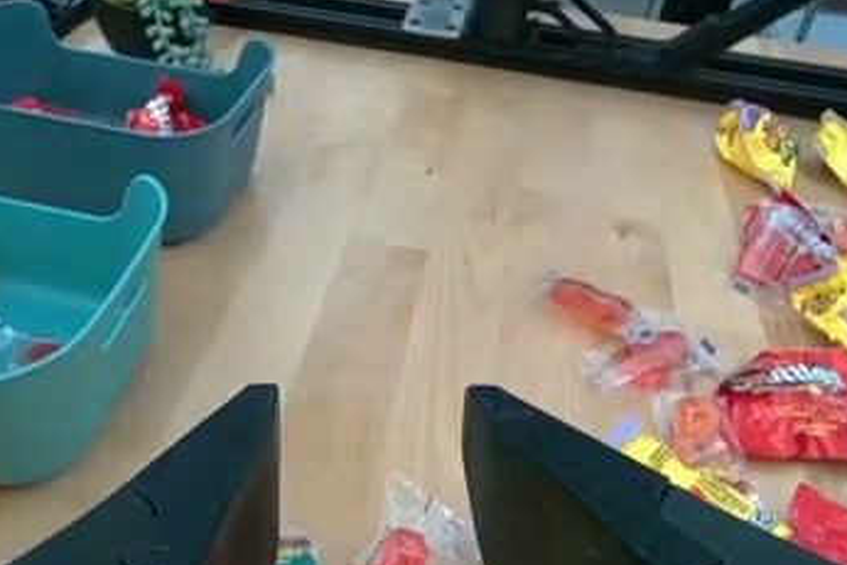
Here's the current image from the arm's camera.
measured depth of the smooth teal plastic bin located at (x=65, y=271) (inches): 16
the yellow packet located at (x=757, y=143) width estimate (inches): 2
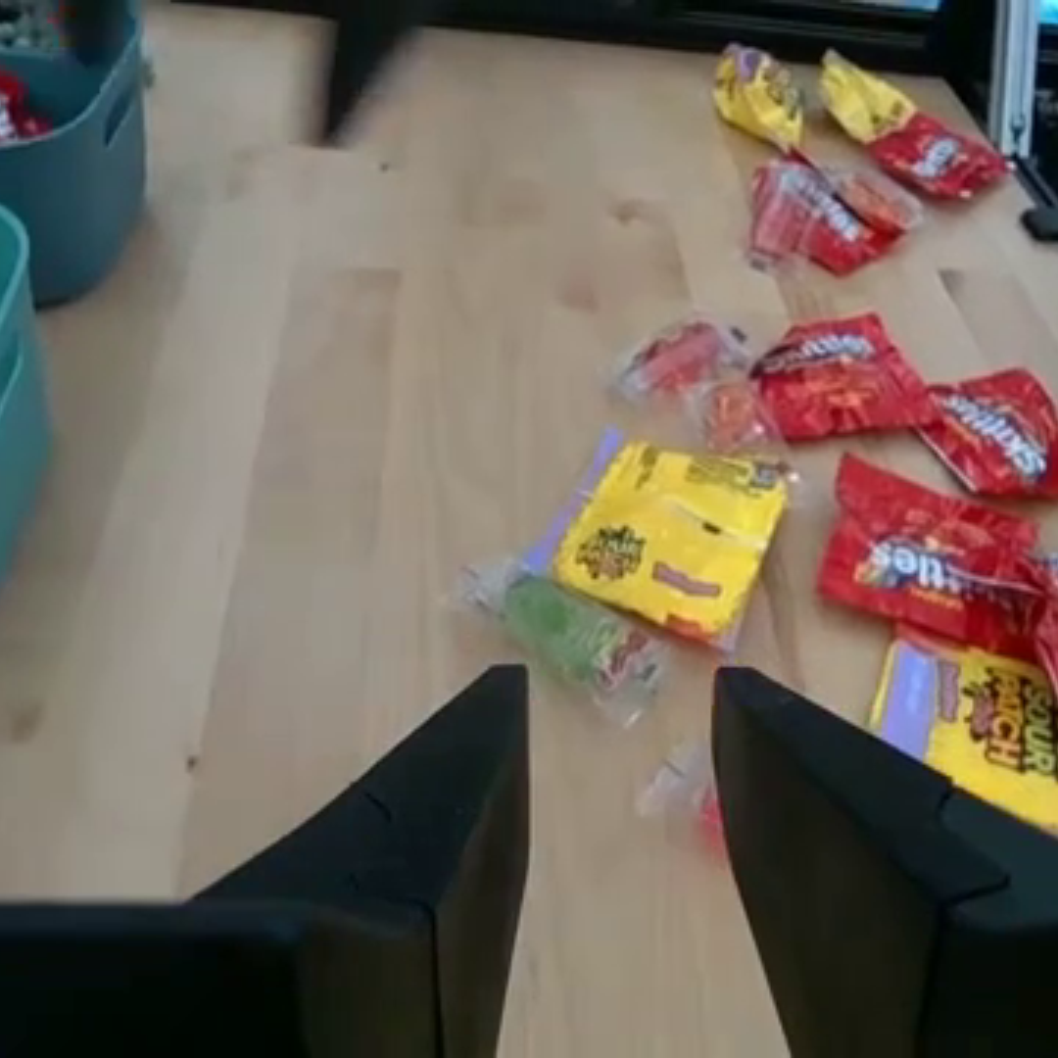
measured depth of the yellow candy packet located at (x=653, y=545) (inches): 13
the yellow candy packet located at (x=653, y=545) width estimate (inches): 3
